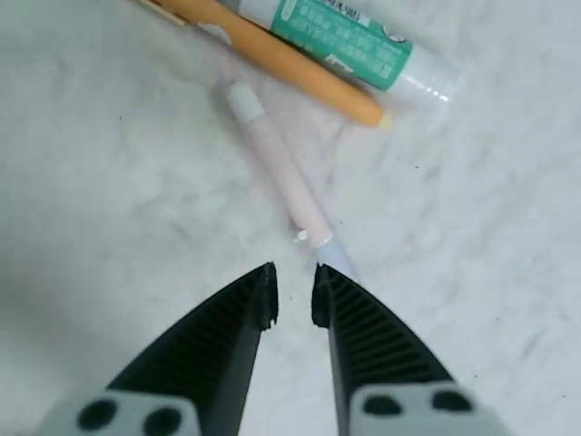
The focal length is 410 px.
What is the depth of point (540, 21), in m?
0.157
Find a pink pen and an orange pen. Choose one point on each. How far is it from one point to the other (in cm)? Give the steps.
Pink pen: pixel (277, 167), depth: about 16.7 cm
Orange pen: pixel (273, 59), depth: about 14.8 cm
Gap in the image plane: about 3.7 cm
Depth gap = 16.7 - 14.8 = 1.9 cm
Distance = sqrt(gap in the image plane^2 + depth gap^2) = sqrt(3.7^2 + 1.9^2) = 4.2 cm
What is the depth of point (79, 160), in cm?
16.4
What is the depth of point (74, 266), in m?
0.175
